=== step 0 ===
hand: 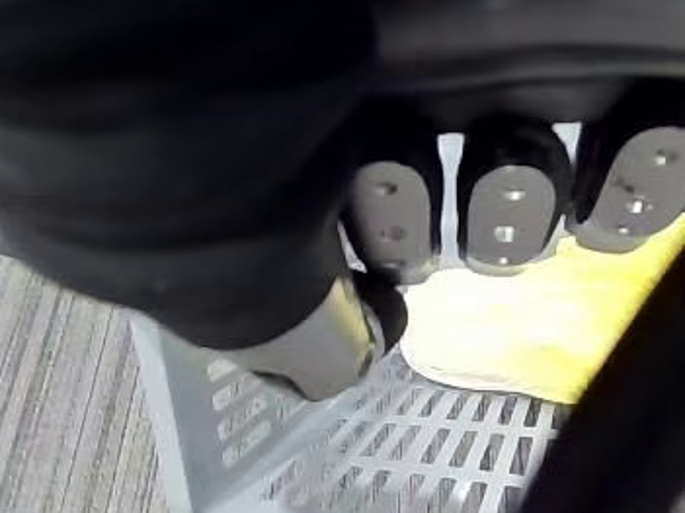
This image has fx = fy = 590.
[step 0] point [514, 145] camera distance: 8.0 cm
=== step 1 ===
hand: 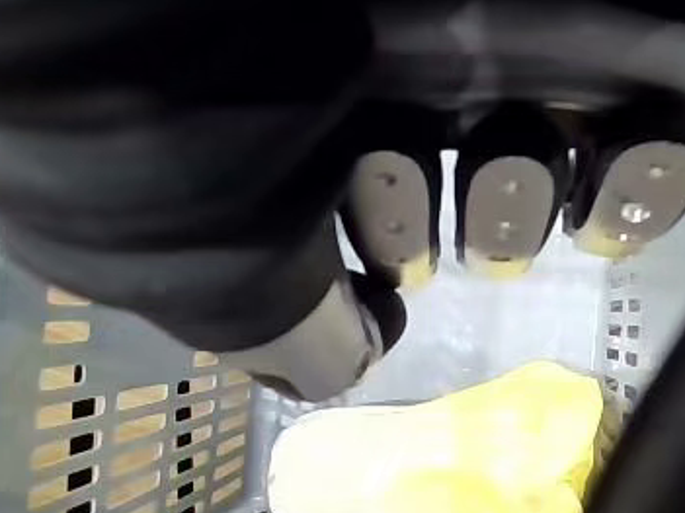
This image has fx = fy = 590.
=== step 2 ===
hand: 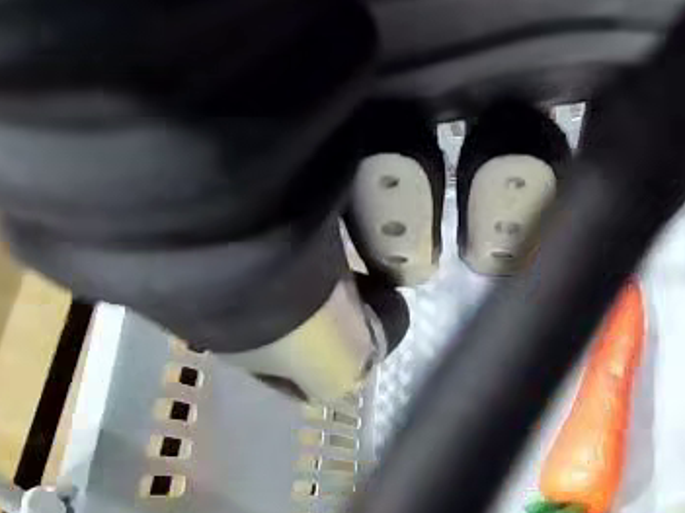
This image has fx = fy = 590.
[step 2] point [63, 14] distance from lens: 4.7 cm
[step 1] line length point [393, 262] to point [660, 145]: 4.6 cm
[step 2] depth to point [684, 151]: 6.3 cm
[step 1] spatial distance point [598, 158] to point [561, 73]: 1.6 cm
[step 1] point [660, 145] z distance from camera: 7.4 cm
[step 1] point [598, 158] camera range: 8.2 cm
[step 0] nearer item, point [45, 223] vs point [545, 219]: Point [45, 223]
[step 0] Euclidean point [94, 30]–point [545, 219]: 6.6 cm
